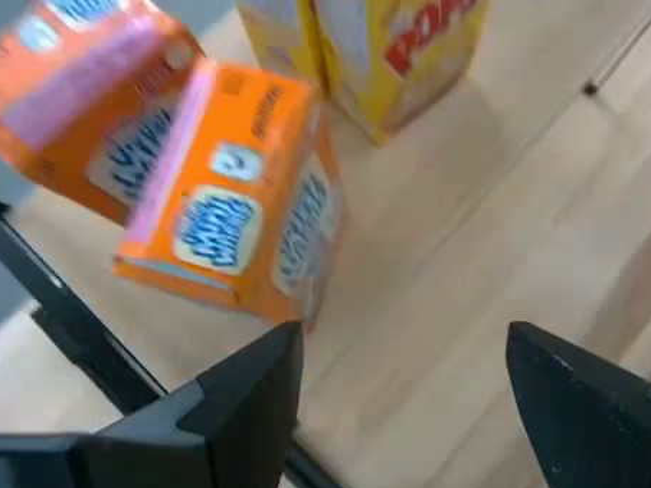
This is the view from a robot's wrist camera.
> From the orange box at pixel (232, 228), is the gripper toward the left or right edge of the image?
Right
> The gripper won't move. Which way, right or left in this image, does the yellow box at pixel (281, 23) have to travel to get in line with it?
Right
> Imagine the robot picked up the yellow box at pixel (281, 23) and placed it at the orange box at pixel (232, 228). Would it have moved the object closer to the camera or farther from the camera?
Closer
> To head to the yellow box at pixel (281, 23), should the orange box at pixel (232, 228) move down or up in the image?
Up
